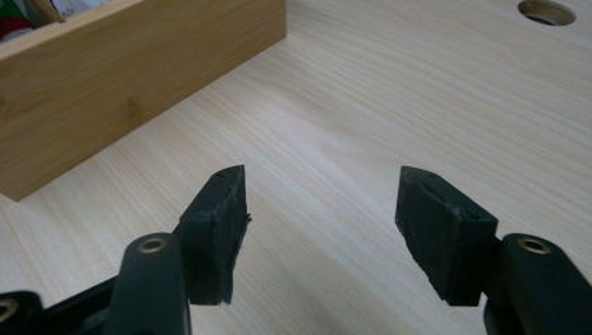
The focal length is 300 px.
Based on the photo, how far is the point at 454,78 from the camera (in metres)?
0.239

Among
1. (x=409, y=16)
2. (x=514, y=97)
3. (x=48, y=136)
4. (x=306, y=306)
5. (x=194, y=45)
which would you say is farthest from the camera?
(x=409, y=16)

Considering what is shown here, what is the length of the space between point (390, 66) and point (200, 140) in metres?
0.162

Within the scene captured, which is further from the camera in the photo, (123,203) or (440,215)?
(123,203)

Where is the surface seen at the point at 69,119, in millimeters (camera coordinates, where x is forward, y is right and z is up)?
(173, -130, 28)

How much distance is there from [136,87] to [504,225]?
0.773ft

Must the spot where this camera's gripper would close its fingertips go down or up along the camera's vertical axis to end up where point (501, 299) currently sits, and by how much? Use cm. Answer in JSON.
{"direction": "down", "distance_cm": 2.1}

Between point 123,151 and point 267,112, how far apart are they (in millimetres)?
100

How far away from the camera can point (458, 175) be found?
0.616 ft

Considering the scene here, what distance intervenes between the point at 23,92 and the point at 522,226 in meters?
0.272

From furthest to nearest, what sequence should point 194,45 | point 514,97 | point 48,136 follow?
point 514,97
point 194,45
point 48,136

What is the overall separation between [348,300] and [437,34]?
0.249 metres

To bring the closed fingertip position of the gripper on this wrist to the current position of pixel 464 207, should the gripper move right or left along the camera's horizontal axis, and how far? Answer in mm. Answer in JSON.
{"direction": "right", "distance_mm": 31}

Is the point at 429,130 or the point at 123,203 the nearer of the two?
the point at 123,203

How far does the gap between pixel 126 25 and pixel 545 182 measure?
26.3 centimetres

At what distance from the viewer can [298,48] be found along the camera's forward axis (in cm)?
26.3

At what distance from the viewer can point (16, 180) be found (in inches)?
6.72

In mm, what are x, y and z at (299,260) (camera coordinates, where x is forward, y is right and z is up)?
(158, 2, -49)

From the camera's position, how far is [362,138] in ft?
0.672

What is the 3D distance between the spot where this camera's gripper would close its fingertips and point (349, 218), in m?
0.067

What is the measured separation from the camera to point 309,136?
0.677 ft

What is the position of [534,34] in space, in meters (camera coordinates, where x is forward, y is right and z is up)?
(0.274, 0.217, 0.121)

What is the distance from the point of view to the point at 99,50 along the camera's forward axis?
0.541 feet

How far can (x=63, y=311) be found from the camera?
5.9 centimetres

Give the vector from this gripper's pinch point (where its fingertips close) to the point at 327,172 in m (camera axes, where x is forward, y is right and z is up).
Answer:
(0.077, 0.011, 0.003)

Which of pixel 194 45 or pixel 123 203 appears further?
pixel 194 45

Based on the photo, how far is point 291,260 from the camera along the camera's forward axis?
0.158m
